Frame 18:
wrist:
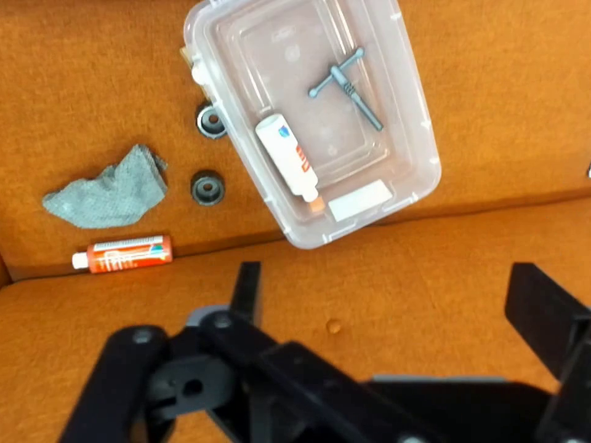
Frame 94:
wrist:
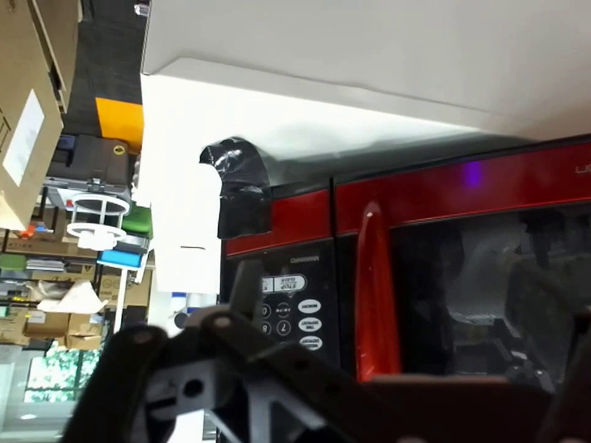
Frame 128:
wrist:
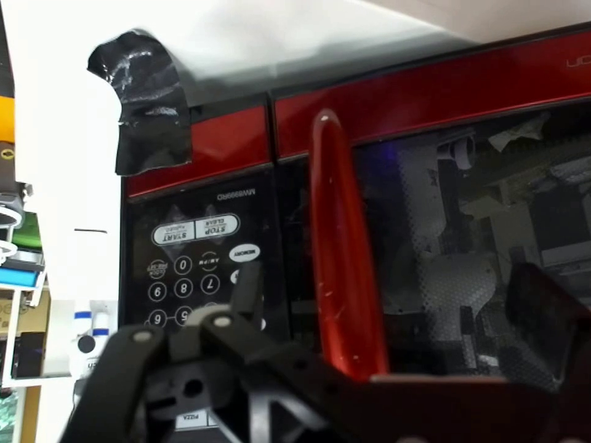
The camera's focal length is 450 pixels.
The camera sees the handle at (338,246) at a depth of 204 millimetres.
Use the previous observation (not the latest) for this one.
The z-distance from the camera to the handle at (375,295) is 281 millimetres.
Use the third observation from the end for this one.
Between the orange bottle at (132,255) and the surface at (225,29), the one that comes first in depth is the surface at (225,29).
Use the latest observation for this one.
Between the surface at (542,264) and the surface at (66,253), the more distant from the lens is the surface at (66,253).
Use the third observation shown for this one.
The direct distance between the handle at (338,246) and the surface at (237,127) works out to 105 millimetres.
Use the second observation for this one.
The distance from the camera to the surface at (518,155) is 283 millimetres.
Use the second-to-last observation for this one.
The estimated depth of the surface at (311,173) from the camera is 401 millimetres.
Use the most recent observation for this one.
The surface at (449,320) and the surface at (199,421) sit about 136 millimetres from each other.
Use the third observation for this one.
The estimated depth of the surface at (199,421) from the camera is 231 millimetres.
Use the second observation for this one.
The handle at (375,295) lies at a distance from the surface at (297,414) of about 202 millimetres.
